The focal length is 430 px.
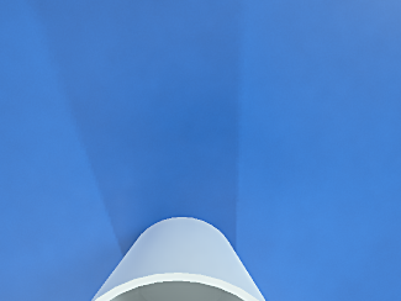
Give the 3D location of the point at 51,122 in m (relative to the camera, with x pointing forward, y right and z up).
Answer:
(0.222, -0.077, 0.014)

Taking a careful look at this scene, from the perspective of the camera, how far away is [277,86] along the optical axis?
22.1 centimetres

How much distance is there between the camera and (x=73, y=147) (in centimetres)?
22.5

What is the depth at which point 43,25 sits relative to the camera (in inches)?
8.35

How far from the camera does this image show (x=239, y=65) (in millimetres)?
218

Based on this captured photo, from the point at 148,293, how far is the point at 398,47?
186 mm

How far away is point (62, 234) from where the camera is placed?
0.768 ft

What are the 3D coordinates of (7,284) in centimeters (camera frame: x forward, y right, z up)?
(24.0, -11.0, -7.7)

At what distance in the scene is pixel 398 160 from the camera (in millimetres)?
230

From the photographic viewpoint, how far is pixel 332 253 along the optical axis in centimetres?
24.0

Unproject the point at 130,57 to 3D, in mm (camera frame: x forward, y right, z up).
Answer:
(216, -35, 46)

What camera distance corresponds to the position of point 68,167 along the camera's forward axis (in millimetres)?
227

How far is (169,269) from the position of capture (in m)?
0.148
